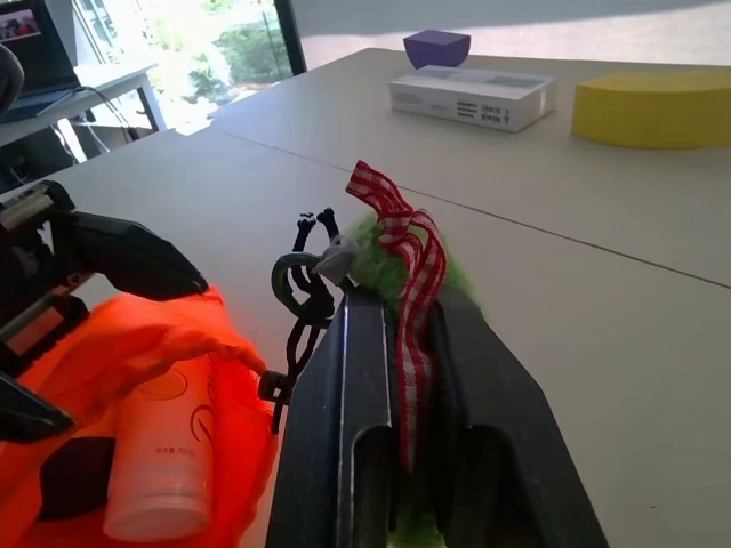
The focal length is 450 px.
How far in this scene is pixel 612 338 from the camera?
24.3 cm

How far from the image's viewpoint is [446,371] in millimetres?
62

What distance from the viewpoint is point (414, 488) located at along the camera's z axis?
2.55 inches

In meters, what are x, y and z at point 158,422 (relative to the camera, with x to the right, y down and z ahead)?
(-0.092, 0.068, 0.204)

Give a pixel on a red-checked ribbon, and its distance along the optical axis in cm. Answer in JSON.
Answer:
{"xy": [402, 244], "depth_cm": 7.8}

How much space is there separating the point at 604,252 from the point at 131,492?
298 millimetres

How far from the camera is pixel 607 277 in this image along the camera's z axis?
28.0 cm

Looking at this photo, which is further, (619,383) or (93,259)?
(619,383)

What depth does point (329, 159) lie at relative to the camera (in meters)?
0.513

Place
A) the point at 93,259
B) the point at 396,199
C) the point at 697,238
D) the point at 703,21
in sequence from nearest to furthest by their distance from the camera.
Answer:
the point at 396,199
the point at 93,259
the point at 697,238
the point at 703,21

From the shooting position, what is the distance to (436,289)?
7.7 centimetres

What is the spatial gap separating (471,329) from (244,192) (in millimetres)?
453

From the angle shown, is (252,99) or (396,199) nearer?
(396,199)

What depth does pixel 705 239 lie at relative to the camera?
29.0cm

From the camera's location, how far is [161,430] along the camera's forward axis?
0.662 ft

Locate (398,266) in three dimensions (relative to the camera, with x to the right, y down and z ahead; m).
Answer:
(0.006, -0.001, 0.081)

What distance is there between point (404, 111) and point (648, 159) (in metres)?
0.301

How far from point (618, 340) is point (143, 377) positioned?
22.9 centimetres
